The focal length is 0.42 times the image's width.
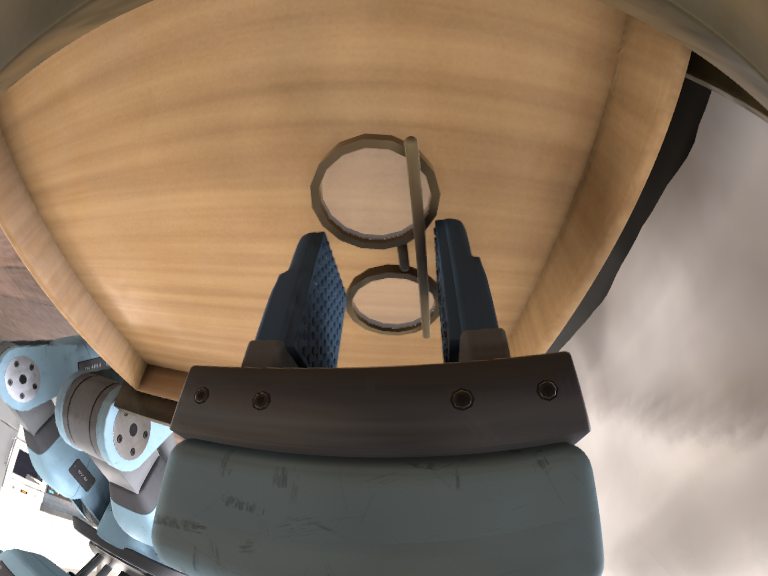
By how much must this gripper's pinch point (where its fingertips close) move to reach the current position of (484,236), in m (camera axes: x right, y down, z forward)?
(0.055, -0.018, 0.043)

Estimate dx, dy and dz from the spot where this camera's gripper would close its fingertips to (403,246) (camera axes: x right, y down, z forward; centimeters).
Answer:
(0.6, -0.5, -1.0)

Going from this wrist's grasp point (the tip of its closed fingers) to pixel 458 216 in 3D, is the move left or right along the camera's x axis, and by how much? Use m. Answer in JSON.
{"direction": "right", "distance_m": 0.038}

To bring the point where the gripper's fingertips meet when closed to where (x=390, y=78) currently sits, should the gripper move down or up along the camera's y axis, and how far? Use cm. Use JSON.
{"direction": "up", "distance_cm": 7.6}

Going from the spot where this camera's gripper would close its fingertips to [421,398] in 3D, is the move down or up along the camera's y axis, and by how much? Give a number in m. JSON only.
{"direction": "down", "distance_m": 0.032}

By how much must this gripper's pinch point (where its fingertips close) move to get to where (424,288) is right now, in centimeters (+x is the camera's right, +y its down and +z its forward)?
(1.6, 1.1, 0.0)

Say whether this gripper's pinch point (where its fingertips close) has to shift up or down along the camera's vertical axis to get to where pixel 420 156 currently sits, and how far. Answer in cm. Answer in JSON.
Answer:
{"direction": "up", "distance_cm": 3.0}

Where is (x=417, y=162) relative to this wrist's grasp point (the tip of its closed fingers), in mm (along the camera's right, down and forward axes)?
(9, -27, -39)

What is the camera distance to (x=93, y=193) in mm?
152

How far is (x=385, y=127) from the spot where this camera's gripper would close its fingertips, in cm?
6.1

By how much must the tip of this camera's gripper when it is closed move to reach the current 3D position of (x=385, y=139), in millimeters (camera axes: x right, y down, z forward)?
(0, -34, -40)

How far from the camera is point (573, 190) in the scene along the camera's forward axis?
0.147 m

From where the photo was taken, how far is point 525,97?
0.116 metres

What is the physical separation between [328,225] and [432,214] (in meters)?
0.037

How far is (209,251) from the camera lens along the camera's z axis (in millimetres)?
190

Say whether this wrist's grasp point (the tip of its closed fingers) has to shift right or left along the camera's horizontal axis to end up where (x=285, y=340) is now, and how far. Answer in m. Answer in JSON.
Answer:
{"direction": "left", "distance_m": 0.028}

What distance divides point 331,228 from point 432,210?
37mm

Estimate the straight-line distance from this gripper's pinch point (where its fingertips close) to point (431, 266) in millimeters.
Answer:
68

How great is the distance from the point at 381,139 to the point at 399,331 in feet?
0.315

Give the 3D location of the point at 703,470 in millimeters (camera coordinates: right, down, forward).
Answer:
(224, 128, 121)
